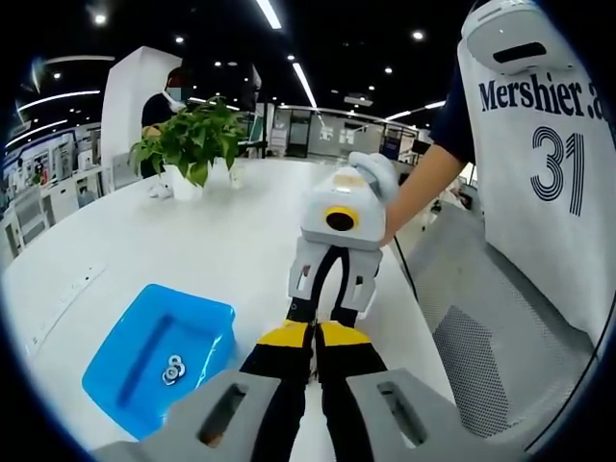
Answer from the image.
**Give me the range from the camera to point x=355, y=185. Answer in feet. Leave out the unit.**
0.5

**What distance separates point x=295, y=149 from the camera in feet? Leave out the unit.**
18.5

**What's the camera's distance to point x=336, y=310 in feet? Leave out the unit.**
0.6

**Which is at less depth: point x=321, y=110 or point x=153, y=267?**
point x=153, y=267

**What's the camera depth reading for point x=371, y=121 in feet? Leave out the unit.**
16.7

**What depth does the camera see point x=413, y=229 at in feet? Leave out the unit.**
8.4

